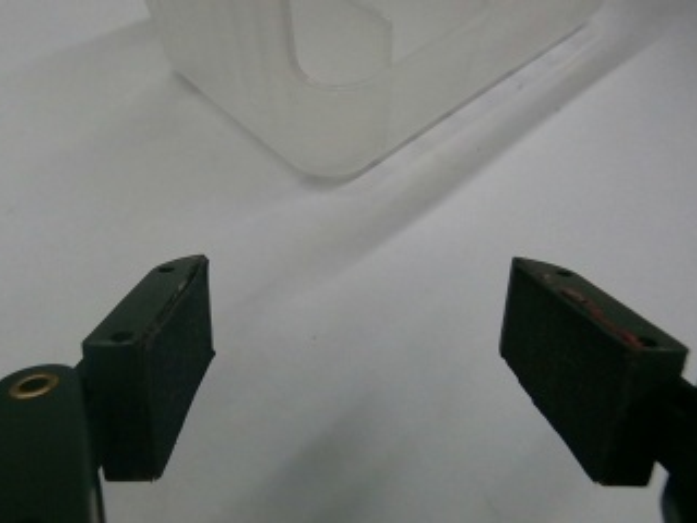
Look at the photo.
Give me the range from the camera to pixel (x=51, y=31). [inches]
Pixel (x=51, y=31) sits about 10.2 inches away.
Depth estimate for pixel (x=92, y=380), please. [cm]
Looks like 6.5 centimetres.
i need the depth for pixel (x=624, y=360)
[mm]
It's roughly 71 millimetres from the lens.
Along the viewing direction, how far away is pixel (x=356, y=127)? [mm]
Estimated at 171 millimetres.
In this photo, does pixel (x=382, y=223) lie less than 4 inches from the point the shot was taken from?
Nope
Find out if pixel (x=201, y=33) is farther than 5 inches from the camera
Yep
